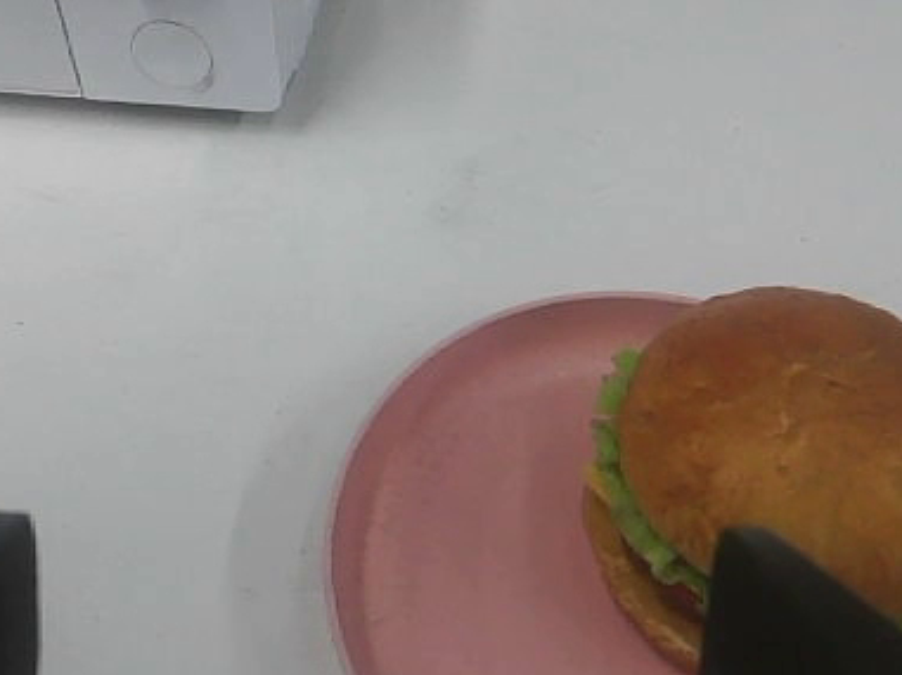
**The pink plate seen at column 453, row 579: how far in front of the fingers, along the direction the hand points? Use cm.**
The approach depth from the fingertips to the pink plate seen at column 453, row 579 is about 22.7 cm.

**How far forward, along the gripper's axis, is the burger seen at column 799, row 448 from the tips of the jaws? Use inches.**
In the pointing direction, the distance still to close between the jaws and the burger seen at column 799, row 448 is 6.6 in.

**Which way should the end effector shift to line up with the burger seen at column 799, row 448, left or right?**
Aligning the TCP with the burger seen at column 799, row 448 requires a shift to the right.

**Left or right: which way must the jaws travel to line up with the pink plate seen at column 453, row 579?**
To grasp the pink plate seen at column 453, row 579, the jaws have to slide right.

